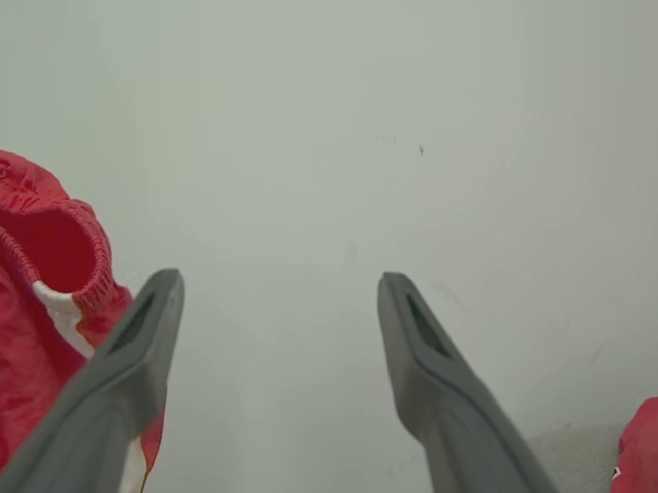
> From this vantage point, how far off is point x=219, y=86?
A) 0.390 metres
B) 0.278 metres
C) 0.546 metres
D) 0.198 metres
C
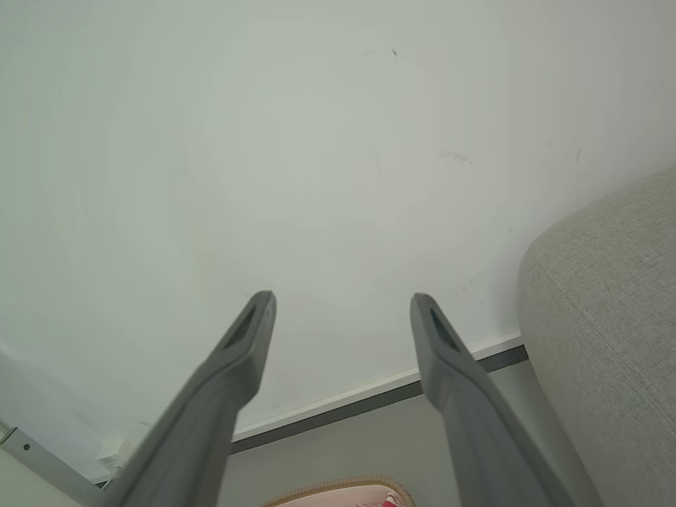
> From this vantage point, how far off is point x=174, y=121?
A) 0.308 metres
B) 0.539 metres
B
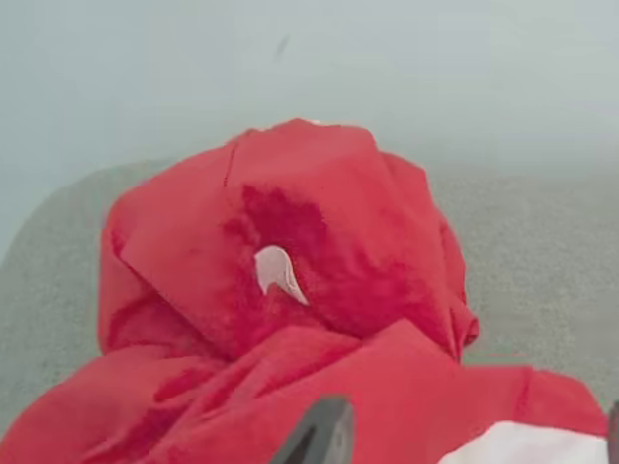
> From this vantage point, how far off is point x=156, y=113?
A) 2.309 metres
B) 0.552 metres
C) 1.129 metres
B
